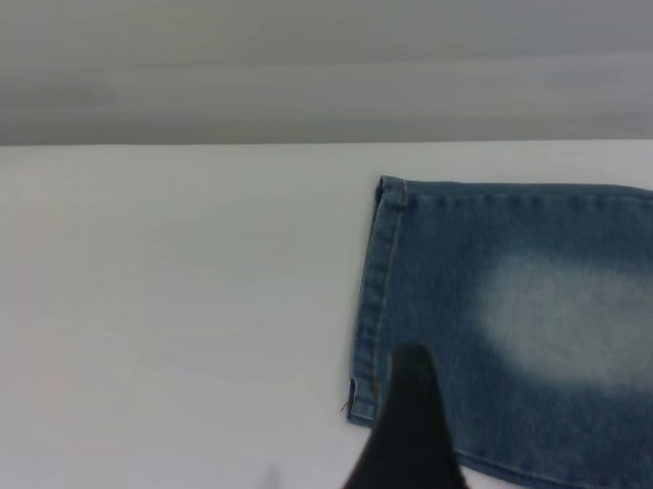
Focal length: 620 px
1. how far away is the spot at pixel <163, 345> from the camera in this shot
0.432 m
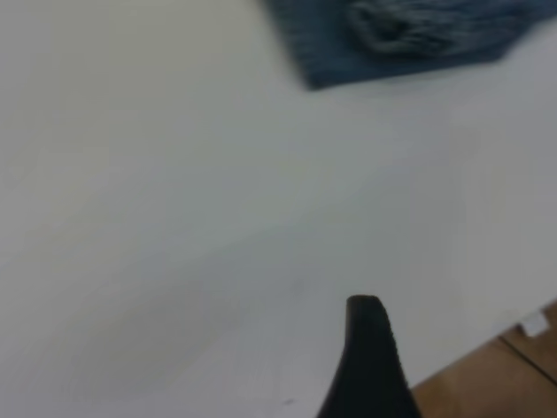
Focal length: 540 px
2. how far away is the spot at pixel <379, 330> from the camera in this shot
0.113 m
